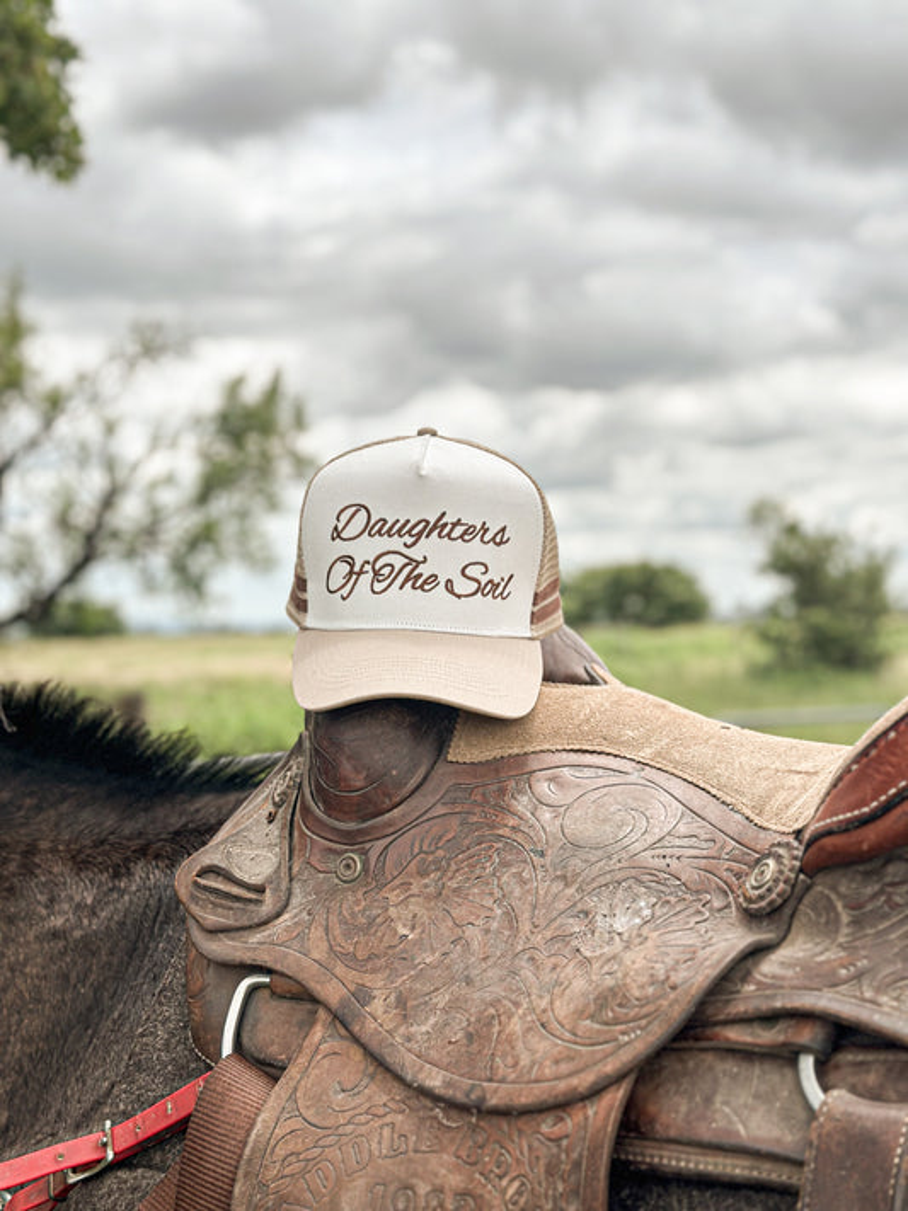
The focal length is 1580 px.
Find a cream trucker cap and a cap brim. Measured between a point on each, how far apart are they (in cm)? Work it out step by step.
Cream trucker cap: at (423, 579), depth ≈ 110.9 cm
Cap brim: at (418, 670), depth ≈ 107.2 cm
Offset across the image ≈ 6.2 cm
Depth offset = 110.9 - 107.2 = 3.7 cm
Distance = √(offset across the image² + depth offset²) = √(6.2² + 3.7²) = 7.2 cm
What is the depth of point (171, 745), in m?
1.288
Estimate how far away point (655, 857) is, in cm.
98.9
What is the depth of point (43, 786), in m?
1.213
